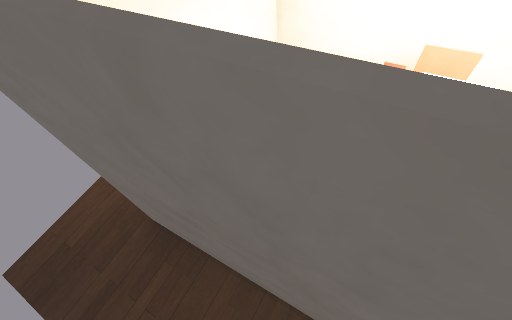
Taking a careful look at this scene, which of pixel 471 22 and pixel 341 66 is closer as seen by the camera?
pixel 341 66

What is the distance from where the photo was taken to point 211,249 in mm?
2216

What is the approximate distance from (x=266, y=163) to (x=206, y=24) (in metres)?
2.591

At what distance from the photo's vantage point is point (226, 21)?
284.4 centimetres

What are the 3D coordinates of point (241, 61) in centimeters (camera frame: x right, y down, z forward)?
(-1.8, -12.4, 31.7)

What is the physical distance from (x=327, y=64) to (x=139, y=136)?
63.4 cm

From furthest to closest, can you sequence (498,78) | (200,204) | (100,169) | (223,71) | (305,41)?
1. (305,41)
2. (498,78)
3. (100,169)
4. (200,204)
5. (223,71)

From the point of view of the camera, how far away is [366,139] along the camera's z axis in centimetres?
30.2

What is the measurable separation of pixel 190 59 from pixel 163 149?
43.2 cm

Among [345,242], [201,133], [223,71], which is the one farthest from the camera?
[345,242]

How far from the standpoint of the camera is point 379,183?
35.2 cm

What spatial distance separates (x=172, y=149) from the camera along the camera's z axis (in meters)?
0.693

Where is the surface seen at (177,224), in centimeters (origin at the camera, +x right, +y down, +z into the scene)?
(-64.7, 53.1, 207.3)

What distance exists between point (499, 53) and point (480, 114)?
376.0 cm

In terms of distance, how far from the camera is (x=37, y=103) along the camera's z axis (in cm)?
117.2

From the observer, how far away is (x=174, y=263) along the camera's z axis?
9.006ft

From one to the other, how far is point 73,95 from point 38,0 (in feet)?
1.049

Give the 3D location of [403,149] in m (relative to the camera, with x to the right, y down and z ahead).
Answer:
(0.167, -0.012, 0.285)

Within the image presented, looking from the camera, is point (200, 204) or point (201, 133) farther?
point (200, 204)

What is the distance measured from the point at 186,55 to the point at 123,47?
14.8 cm

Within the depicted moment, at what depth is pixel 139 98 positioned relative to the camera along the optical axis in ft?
1.790

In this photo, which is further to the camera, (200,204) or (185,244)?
(185,244)

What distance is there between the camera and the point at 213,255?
2.573 meters
